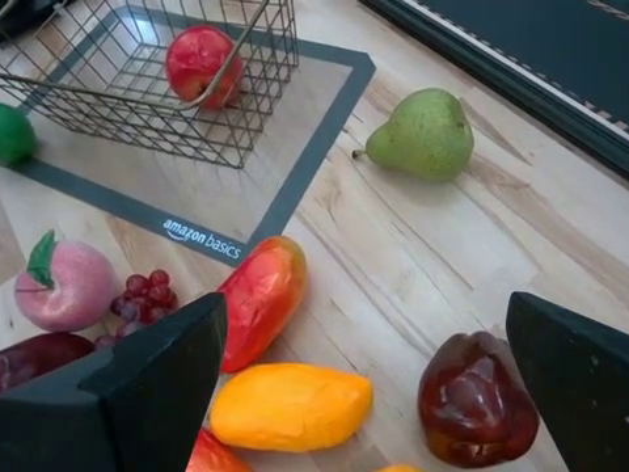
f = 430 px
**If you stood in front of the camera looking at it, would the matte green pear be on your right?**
No

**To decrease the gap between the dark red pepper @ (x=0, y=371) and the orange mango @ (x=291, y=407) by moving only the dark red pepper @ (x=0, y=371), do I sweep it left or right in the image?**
Right

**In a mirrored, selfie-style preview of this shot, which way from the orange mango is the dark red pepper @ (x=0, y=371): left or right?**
Right

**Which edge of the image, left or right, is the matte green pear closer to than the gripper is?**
Right

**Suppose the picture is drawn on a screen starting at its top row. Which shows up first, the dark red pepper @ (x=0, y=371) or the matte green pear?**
The matte green pear

